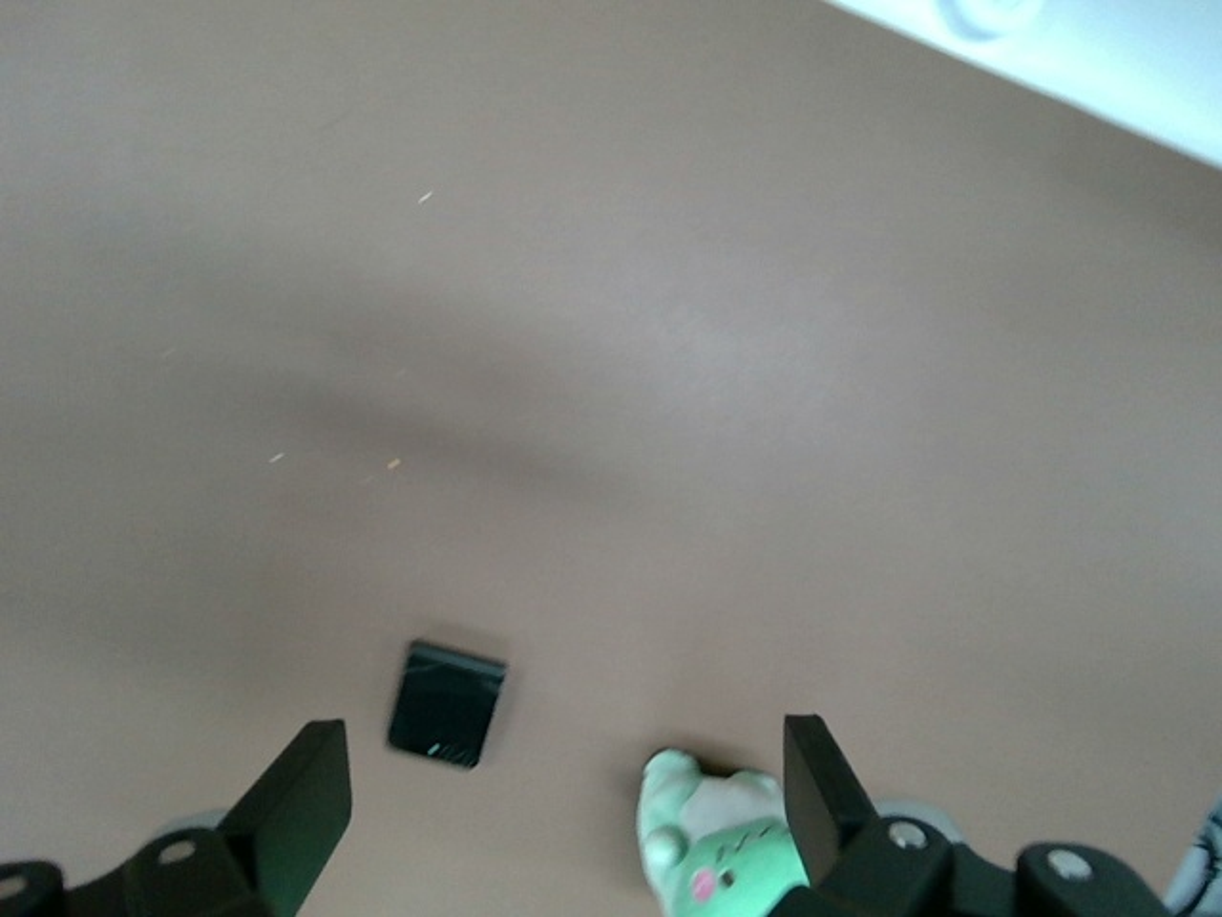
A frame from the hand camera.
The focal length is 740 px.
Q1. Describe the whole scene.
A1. A plain grey-brown surface fills most of the view, with a few tiny pale specks scattered on it. Near the bottom are a small, shiny black rectangular object and a green and white plush toy with a pink cheek, partly hidden by one of two black gripper jaws. A bright white object cuts across the top right corner, and part of something pale with dark lines shows at the bottom right edge.

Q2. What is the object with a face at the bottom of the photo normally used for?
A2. It looks like a soft toy, which is normally used for playing, cuddling or decoration.

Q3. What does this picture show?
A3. It shows a mostly bare, grey-brown surface with a small, shiny black object and a green plush toy near the black jaws of a gripper.

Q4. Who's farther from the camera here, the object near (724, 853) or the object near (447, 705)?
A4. The object near (447, 705), I'd say.

